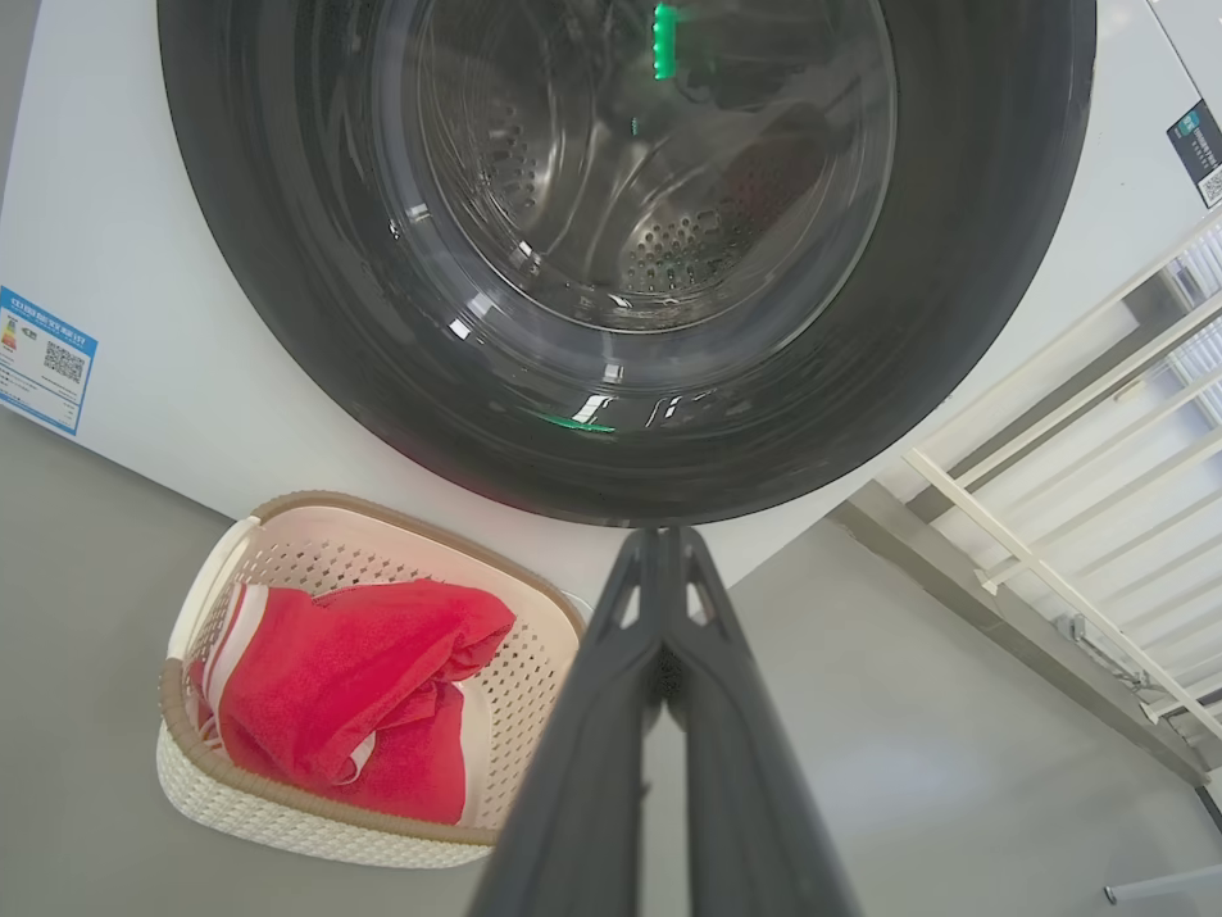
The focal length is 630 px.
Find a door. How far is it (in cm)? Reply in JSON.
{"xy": [994, 250], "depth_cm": 36.1}
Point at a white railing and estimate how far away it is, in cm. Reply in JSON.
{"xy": [1186, 507], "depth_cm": 178.1}
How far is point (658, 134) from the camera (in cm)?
39.8
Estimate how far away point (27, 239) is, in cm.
39.3
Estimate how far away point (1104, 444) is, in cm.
169.1
